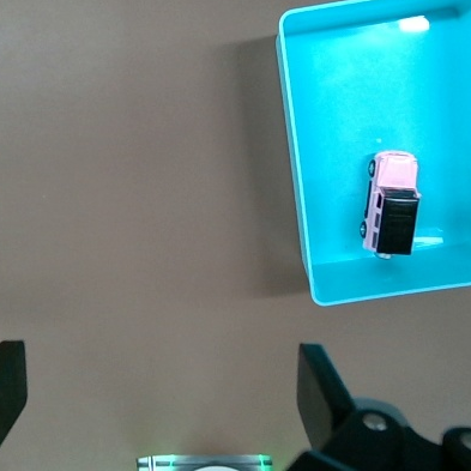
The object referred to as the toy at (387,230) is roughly 130 mm long.
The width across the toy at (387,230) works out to 57 mm.
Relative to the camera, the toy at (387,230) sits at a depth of 549 mm.
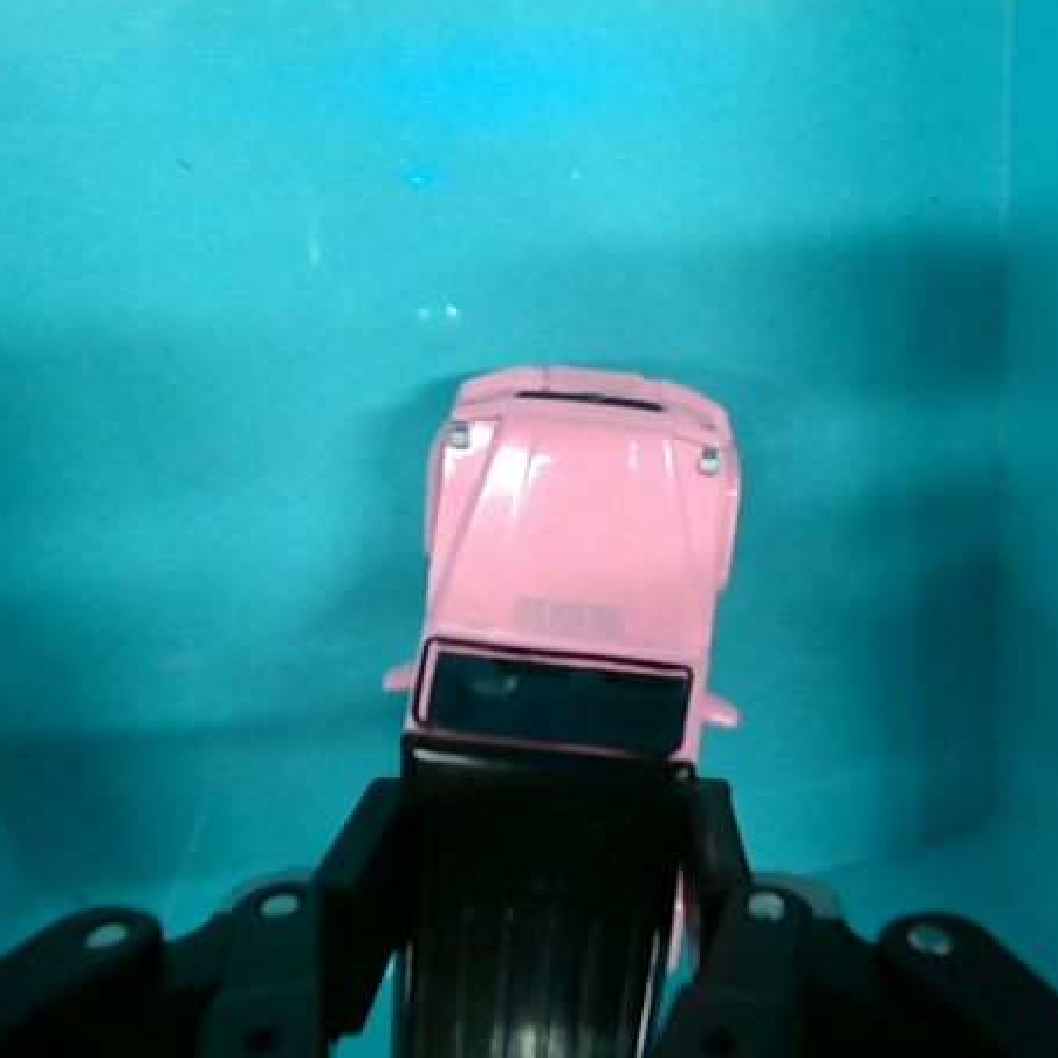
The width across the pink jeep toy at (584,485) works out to 51 mm.
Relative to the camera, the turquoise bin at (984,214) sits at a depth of 186 mm.
